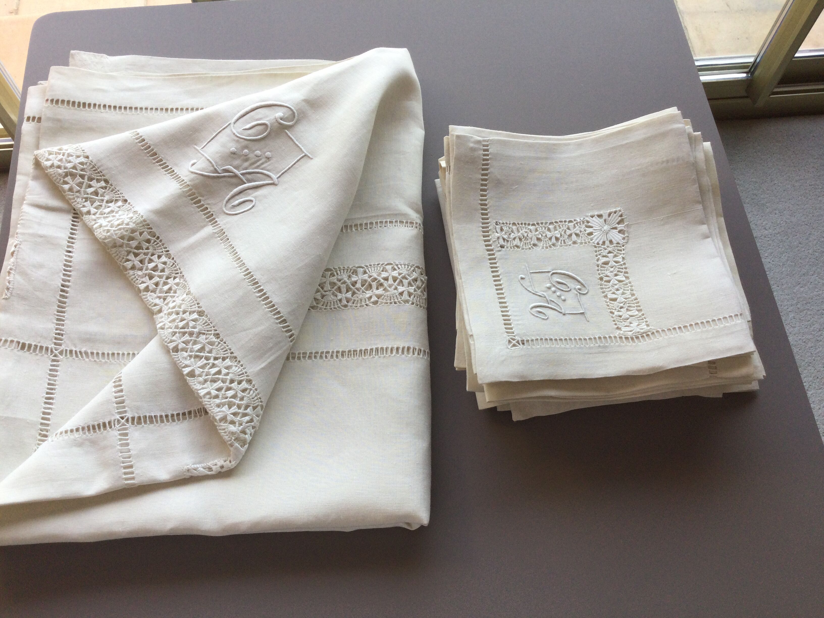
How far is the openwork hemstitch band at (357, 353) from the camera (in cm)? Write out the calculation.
Edges: (288, 354), (428, 352)
Real size ≈ 11.5 cm
Size in the image = √((428 − 288)² + (354 − 352)²) = 140 px
Focal length ≈ 740 px
Depth = focal length × real size ÷ size in the image = 740 × 11.5 ÷ 140 = 60.8 cm
